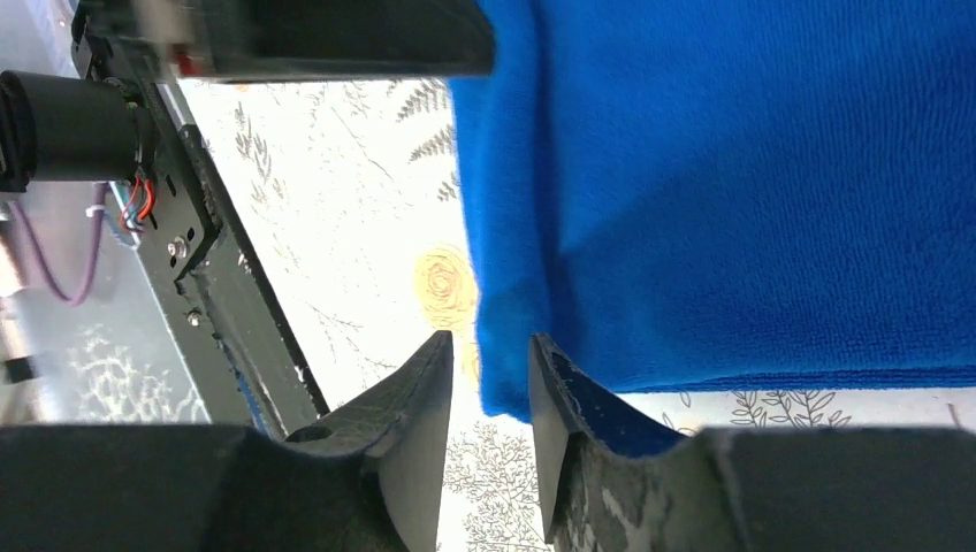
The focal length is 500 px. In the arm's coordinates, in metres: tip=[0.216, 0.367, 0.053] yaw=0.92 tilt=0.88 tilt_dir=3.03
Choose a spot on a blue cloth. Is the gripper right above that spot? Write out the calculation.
Blue cloth: pixel (716, 148)
Going straight down, the gripper lands at: (520, 326)
Error right in the image ≈ 0.055 m
Error up in the image ≈ 0.055 m
Image right, in the arm's axes = (cos(yaw), sin(yaw)) = (cos(0.92), sin(0.92)) = (0.606, 0.796)
Image up, in the arm's axes = (-sin(yaw), cos(yaw)) = (-0.796, 0.606)
Move = error right × image right + error up × image up = 0.055 × (0.606, 0.796) + 0.055 × (-0.796, 0.606) = (-0.010, 0.077) m
Target = tip + move = (0.216, 0.367) + (-0.010, 0.077) = (0.206, 0.444) m
Length of the move = √((-0.010)² + 0.077²) = 0.078 m
Lined up (within 0.02 m)? 0.078 ≥ 0.02, so no
